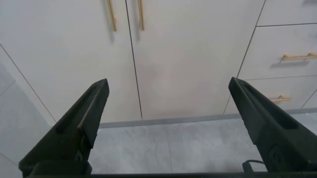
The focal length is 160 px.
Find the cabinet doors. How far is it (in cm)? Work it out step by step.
Position in the image: (188, 59)
Opposite edges: (135, 59), (241, 59)
Size in the image = 241 − 135 = 106 px
Real size ≈ 40.7 cm
Depth = focal length × real size / size in the image = 160 × 40.7 / 106 = 61.4 cm
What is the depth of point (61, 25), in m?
0.470
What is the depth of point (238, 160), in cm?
78.6
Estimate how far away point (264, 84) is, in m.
0.731
